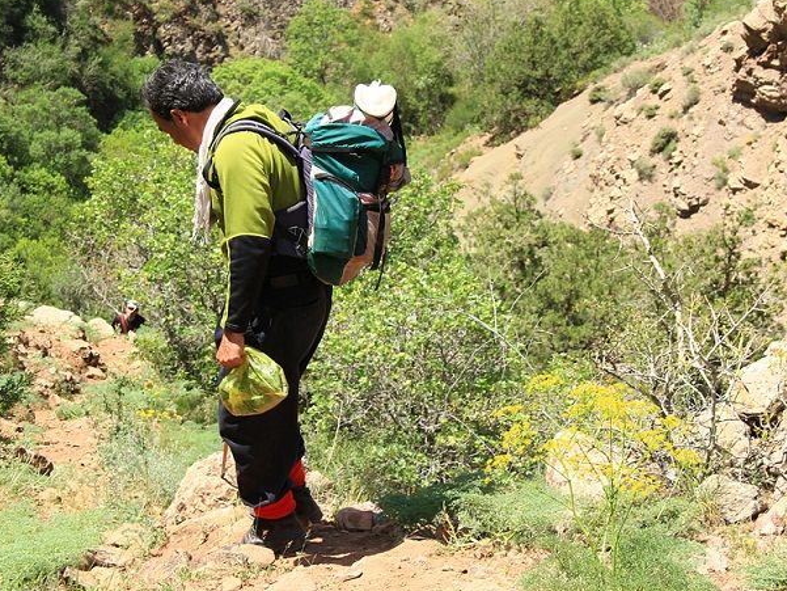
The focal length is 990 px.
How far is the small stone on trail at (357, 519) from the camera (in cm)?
393.9
